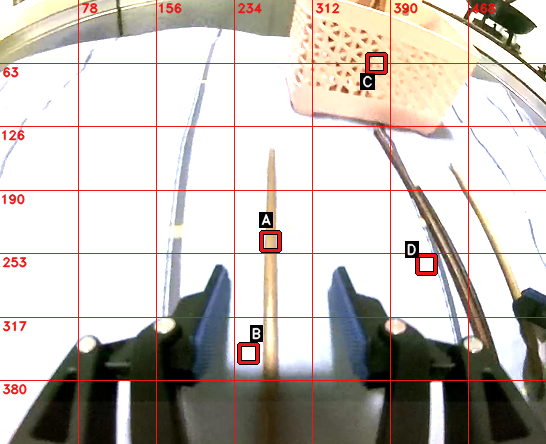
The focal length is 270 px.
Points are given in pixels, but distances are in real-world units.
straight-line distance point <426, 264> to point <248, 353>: 12.3 cm
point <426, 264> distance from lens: 15.7 cm
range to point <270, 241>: 14.8 cm
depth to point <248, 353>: 11.4 cm
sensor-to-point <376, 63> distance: 17.5 cm
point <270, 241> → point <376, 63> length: 15.8 cm
